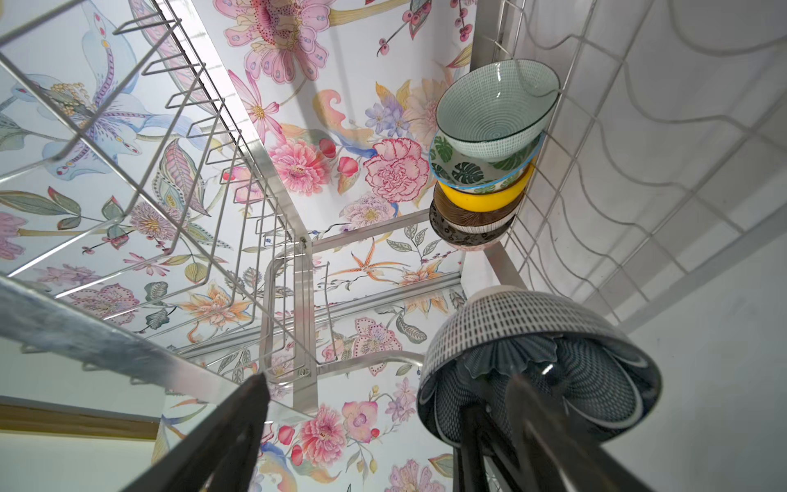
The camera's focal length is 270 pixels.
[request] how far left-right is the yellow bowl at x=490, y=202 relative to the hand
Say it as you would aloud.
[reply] One hundred thirteen millimetres right.
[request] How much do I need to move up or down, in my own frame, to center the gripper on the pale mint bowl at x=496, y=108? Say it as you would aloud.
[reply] Seventy millimetres up.
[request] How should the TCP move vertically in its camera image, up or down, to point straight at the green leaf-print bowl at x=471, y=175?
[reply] Up.
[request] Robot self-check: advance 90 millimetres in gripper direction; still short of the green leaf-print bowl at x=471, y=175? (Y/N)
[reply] Y.
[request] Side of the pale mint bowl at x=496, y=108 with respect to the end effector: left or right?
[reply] Right.
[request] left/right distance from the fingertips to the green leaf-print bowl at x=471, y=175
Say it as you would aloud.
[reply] Ninety millimetres right.
